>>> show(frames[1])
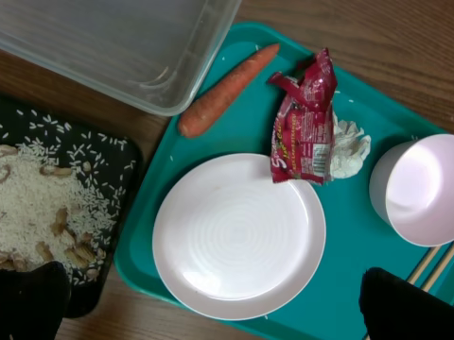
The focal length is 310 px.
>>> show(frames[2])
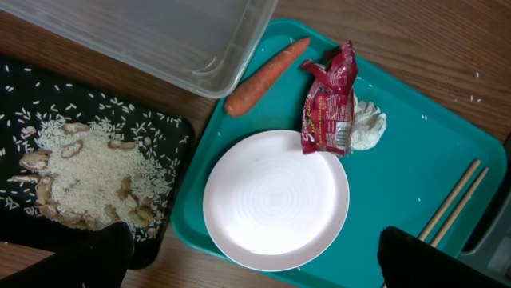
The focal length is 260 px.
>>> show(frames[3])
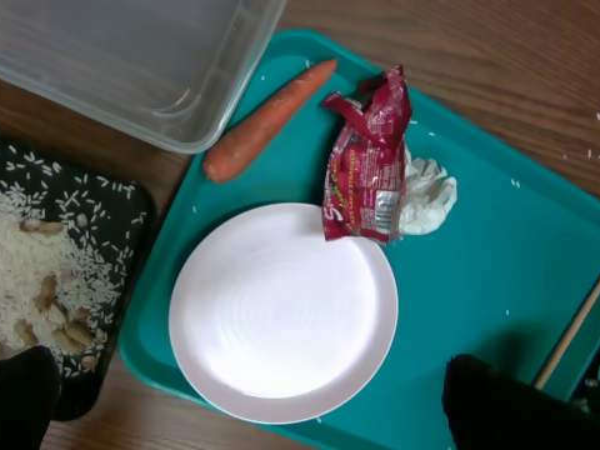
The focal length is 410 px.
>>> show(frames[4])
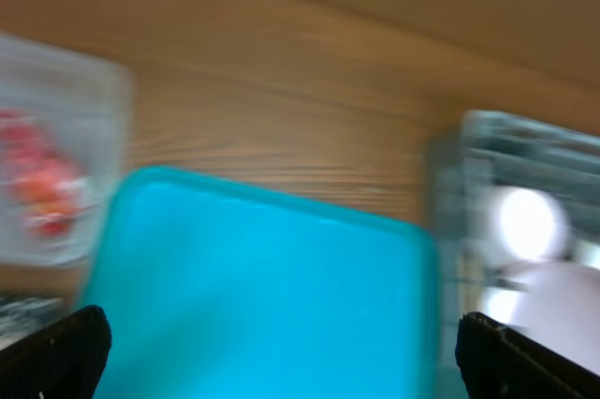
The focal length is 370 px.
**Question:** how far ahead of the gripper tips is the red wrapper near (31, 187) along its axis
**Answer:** 26.3 cm forward.

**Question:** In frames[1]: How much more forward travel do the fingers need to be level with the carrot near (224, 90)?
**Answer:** Roughly 22.7 cm ahead of the tips.

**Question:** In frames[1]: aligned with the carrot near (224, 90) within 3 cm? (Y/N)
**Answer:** Y

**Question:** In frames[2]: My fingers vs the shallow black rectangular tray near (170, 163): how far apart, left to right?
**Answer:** That's 10.5 cm to the left.

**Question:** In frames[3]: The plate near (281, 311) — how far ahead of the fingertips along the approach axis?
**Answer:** 20.1 cm more.

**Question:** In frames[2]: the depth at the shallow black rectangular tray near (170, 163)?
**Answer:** Estimated at 32.0 cm.

